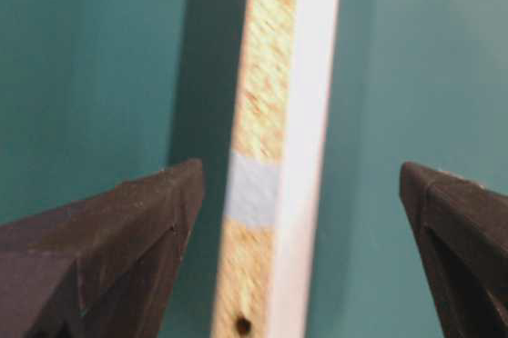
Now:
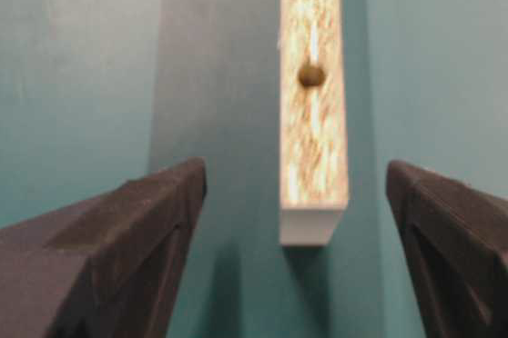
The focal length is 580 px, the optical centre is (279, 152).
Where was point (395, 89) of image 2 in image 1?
out of view
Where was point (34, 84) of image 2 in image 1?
out of view
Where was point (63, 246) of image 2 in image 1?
on the gripper
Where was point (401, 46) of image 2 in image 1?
out of view
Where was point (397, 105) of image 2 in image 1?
out of view
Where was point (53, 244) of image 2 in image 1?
on the gripper
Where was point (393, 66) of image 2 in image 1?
out of view
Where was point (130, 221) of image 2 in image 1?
on the gripper
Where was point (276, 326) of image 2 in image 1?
out of view
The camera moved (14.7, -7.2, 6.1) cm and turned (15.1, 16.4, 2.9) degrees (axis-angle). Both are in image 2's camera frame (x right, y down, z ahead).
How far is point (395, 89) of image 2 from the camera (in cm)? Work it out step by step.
Same point in image 1: out of view, so can't triangulate
Estimated depth ≈ 19.1 cm
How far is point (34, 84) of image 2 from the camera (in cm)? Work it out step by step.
Same point in image 1: out of view, so can't triangulate
Estimated depth ≈ 18.9 cm
